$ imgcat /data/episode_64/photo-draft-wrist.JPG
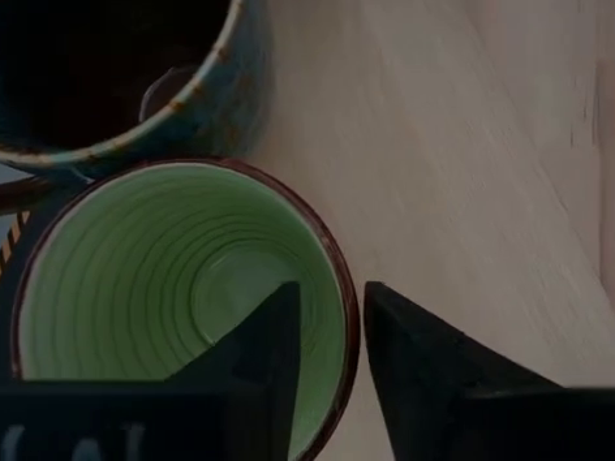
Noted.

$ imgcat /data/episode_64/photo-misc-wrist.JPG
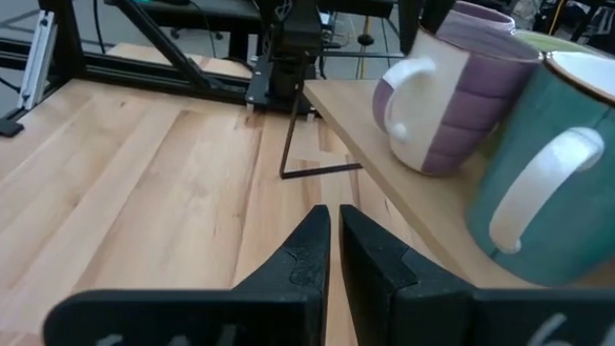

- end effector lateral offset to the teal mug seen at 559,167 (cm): right: 10.1
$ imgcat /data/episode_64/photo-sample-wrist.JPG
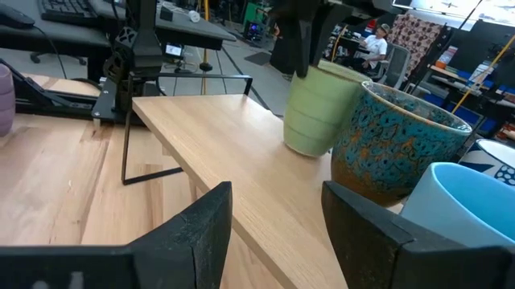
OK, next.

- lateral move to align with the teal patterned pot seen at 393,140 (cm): right: 10.1
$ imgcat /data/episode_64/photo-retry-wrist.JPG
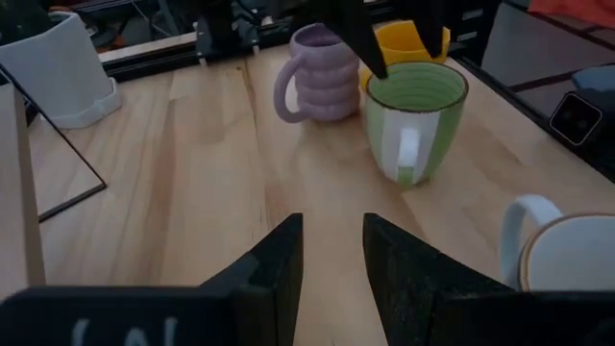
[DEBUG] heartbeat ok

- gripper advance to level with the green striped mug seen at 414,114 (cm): 15.8
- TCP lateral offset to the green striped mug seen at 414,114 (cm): right: 7.4
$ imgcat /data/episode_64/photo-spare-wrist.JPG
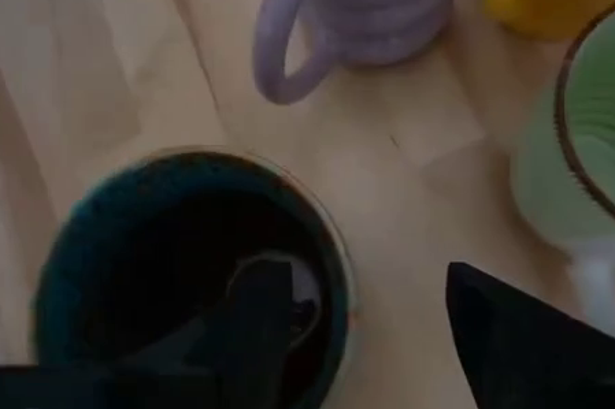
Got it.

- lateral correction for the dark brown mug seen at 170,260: left
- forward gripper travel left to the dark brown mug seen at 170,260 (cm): 6.9
